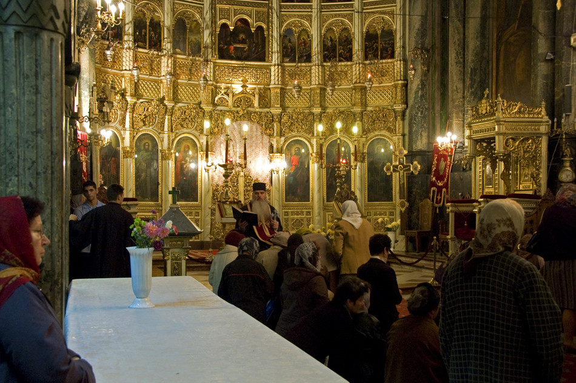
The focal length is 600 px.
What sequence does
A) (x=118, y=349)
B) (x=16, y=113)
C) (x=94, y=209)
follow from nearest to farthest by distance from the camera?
(x=118, y=349) → (x=16, y=113) → (x=94, y=209)

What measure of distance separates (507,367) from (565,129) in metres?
9.98

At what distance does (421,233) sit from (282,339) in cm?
1483

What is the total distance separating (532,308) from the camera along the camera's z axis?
256 centimetres

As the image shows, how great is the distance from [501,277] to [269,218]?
15.0 feet

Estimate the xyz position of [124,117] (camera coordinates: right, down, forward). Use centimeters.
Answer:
(-481, -219, 1755)

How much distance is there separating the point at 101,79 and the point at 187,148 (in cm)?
335

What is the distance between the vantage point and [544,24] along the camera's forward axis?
13.0m

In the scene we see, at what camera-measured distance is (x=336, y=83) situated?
65.2 ft

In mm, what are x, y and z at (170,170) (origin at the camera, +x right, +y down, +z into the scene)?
(-3614, -644, 18344)

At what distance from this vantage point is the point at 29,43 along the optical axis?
3379 millimetres

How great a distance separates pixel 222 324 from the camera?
277 cm

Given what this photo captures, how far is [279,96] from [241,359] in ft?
58.7

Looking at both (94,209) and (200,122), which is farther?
(200,122)

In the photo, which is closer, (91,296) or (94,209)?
(91,296)

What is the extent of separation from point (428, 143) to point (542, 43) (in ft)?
17.7

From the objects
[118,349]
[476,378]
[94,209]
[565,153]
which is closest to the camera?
[118,349]

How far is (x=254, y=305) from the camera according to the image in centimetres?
474

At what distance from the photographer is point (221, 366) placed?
2.04 metres

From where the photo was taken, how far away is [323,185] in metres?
19.5

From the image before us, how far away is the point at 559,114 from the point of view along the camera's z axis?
488 inches

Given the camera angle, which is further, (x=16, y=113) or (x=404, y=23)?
(x=404, y=23)

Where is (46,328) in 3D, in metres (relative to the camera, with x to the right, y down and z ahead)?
(-0.69, 0.39, 1.70)
